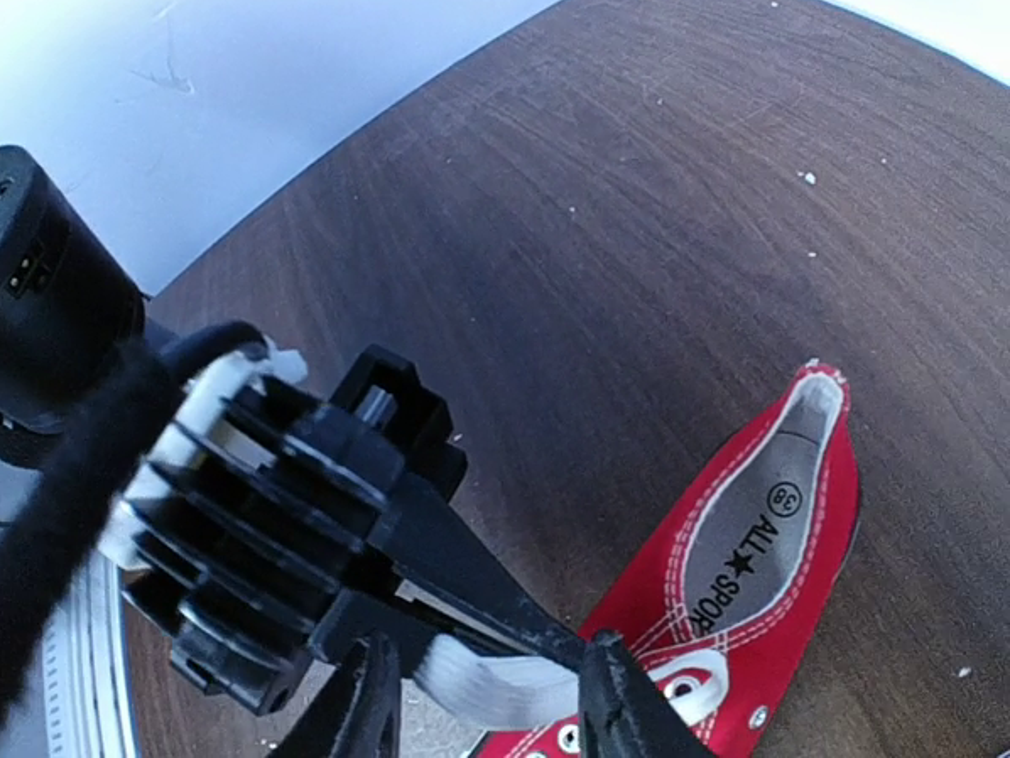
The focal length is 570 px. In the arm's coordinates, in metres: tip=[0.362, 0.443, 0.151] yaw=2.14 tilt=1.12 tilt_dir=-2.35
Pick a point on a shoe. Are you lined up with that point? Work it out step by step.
Shoe: pixel (733, 576)
Going straight down, the gripper lands at: (556, 671)
Offset right in the picture ~ 0.044 m
Offset up in the picture ~ 0.032 m
Picture right, in the arm's axes = (cos(yaw), sin(yaw)) = (cos(2.14), sin(2.14)) = (-0.539, 0.842)
Picture up, in the arm's axes = (-sin(yaw), cos(yaw)) = (-0.842, -0.539)
Move = offset right * picture right + offset up * picture up = 0.044 * (-0.539, 0.842) + 0.032 * (-0.842, -0.539) = (-0.051, 0.020) m
Goal = tip + move = (0.362, 0.443) + (-0.051, 0.020) = (0.311, 0.463) m
Length of the move = sqrt((-0.051)**2 + 0.020**2) = 0.055 m
Lined up (within 0.02 m)? 0.055 >= 0.02, so no
